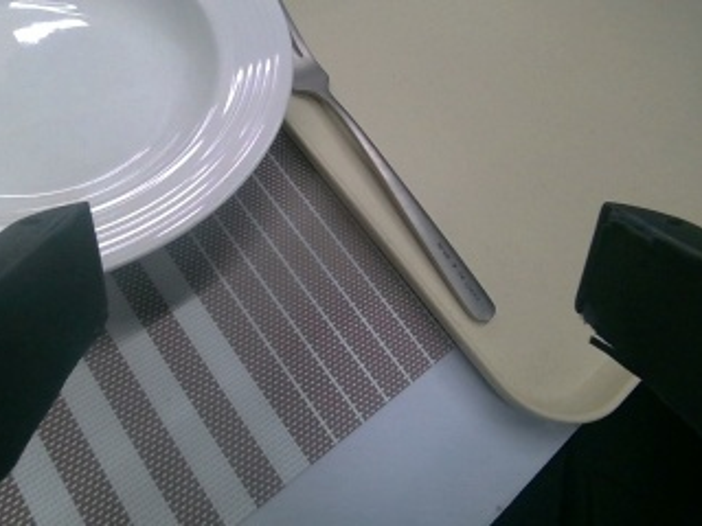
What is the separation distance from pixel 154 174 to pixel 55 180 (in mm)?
45

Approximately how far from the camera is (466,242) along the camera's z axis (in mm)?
223

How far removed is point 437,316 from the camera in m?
0.199

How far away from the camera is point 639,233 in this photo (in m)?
0.078

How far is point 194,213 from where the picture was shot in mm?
157

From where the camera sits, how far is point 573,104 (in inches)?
11.05

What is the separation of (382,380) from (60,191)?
0.145 m

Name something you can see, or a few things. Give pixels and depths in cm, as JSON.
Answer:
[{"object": "tray", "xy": [551, 121], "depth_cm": 27.0}, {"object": "fork", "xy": [406, 209], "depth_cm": 21.8}, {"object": "plate", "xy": [47, 112], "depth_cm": 18.8}]

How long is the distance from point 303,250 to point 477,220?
85mm

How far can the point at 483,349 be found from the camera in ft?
0.664

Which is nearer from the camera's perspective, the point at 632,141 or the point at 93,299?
the point at 93,299

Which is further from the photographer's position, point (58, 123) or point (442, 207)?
point (442, 207)

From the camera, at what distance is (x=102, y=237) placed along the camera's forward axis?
0.484ft

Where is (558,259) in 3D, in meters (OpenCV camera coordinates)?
(0.097, -0.002, 0.232)

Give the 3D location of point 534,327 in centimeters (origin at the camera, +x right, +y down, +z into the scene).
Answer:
(7.9, 2.8, 21.4)

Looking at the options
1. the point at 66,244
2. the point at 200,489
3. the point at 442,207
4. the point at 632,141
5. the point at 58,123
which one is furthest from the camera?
the point at 632,141

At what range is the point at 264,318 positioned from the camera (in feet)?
0.603

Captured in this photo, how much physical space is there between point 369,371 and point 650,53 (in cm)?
28.9
